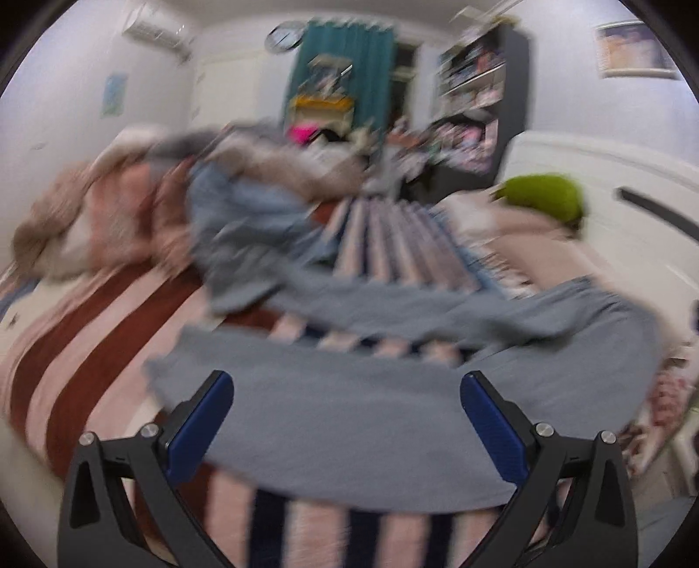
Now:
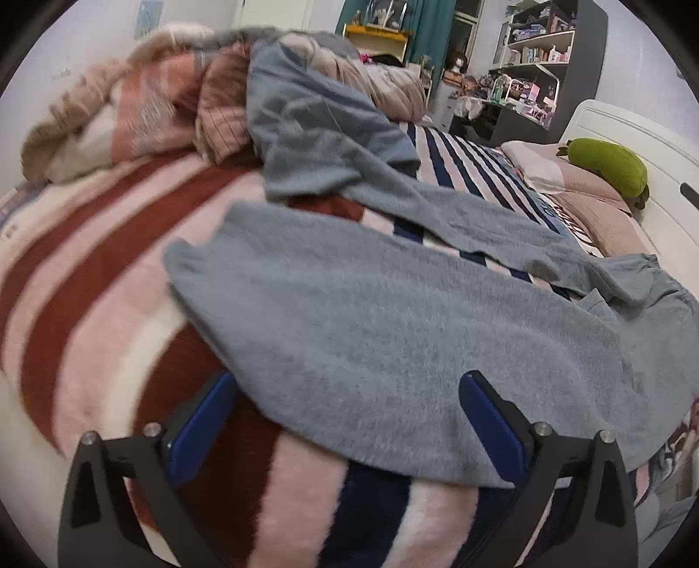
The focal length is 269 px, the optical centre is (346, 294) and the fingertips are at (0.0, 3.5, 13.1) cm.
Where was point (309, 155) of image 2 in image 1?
[238, 275]
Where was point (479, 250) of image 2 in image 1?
[377, 333]
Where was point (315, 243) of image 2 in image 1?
[237, 353]
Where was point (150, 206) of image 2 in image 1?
[127, 320]
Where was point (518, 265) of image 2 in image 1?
[418, 336]
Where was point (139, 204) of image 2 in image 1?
[118, 318]
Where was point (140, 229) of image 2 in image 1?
[123, 340]
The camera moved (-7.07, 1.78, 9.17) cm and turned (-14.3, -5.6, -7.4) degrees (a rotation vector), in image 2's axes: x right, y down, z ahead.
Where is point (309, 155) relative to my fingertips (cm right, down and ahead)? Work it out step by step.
Match in image 1: (238, 275)
Lens distortion: too large to triangulate
Depth by eye: about 27.5 cm
Right of the camera: about -4.2 cm
Down from the camera: about -15.9 cm
From the fingertips = (right, down, depth) - fingertips = (-4.2, -15.9, 27.5) - (0.0, 3.5, 13.1) = (-4.2, -19.4, 14.4) cm
Between the fingers? no
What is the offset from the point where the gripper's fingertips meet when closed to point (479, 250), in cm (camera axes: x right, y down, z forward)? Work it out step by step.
Match in image 1: (377, 333)
Lens distortion: too large to triangulate
Depth by eye: about 25.7 cm
Right of the camera: about 14.0 cm
Down from the camera: about -4.7 cm
From the fingertips = (right, down, depth) - fingertips = (14.0, -4.7, 25.7) - (0.0, 3.5, 13.1) = (14.0, -8.2, 12.6) cm
Between the fingers? no
